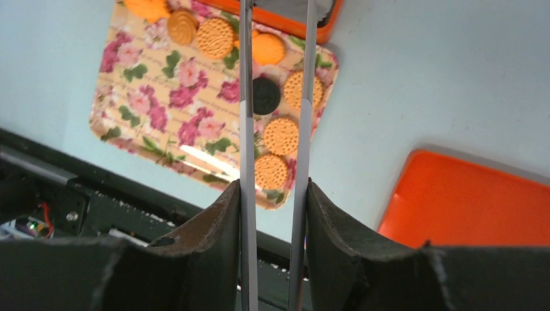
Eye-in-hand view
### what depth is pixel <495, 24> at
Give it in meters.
0.307 m

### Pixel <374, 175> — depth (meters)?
0.355 m

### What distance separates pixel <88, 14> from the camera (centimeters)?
37.4 cm

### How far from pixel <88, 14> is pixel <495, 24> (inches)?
19.8 in

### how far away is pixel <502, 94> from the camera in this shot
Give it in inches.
12.5 in

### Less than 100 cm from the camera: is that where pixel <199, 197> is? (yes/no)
yes

